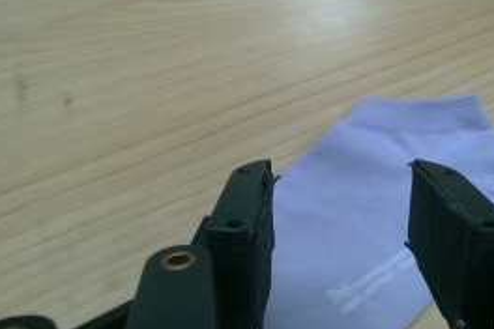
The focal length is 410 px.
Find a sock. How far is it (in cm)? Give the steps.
Location: (350, 296)
Opposite edges: (288, 168), (416, 315)
Apparent span = √((416 - 288)² + (315 - 168)²) = 195 px
Actual span ≈ 7.9 cm
Distance = focal length · actual span / apparent span = 410 · 7.9 / 195 = 16.6 cm
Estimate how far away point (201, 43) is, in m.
0.229
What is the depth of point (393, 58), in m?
0.231
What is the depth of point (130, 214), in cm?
17.1
